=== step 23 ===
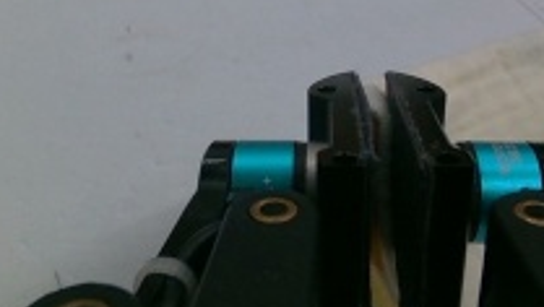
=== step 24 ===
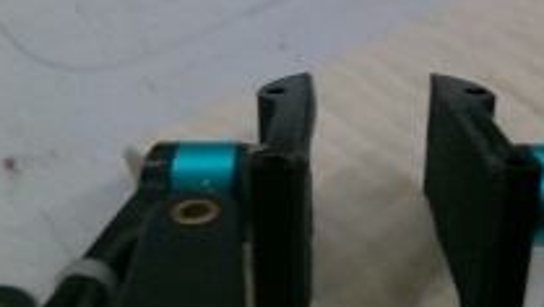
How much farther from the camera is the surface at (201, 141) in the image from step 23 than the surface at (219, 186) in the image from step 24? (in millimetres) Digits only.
78
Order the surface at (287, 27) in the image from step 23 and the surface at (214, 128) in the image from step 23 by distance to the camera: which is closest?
surface at (214, 128) in the image from step 23
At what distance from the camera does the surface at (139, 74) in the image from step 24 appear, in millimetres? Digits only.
170
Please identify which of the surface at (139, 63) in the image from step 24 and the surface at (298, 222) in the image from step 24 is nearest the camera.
surface at (298, 222) in the image from step 24
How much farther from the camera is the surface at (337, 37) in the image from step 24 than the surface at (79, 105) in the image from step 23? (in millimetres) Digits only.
25
